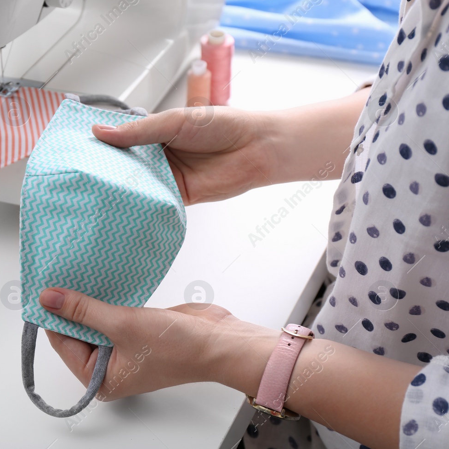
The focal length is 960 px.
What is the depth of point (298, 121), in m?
0.772
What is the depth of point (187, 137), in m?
0.755
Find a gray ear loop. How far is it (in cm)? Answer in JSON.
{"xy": [29, 374], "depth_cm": 64.3}
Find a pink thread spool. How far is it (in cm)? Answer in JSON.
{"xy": [218, 64], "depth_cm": 91.0}
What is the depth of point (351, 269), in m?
0.637
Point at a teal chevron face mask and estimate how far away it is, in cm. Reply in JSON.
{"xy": [93, 229], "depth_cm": 64.6}
